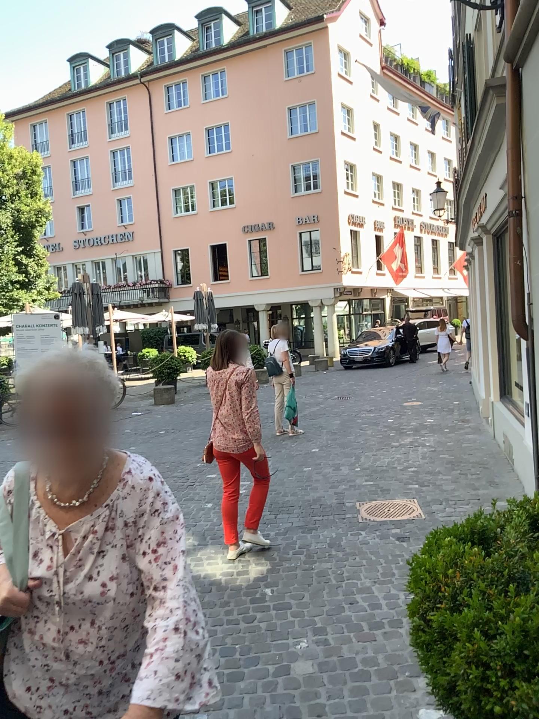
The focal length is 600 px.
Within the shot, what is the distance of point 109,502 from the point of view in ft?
4.34

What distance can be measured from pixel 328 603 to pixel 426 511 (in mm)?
1602

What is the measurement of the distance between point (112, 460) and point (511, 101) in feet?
13.8

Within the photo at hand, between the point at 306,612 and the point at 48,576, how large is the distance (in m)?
2.27

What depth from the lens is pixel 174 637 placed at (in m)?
1.27

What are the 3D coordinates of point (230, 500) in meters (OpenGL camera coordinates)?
(-0.29, -1.02, -4.27)

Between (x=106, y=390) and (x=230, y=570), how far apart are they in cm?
301

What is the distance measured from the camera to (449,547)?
1384 mm

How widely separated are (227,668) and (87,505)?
189cm

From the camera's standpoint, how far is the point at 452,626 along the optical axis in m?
1.18

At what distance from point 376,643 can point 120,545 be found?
6.71ft

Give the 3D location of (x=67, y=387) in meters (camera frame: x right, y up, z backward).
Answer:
(-0.42, -0.06, -1.24)

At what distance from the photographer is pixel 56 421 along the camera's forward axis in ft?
4.03

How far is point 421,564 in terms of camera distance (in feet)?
4.50

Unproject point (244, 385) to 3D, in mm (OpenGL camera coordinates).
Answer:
(-183, -190, -4164)

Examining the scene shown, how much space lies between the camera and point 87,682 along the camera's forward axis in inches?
51.6

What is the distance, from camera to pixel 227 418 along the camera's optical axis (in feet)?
13.7

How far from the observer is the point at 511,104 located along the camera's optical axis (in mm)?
4359
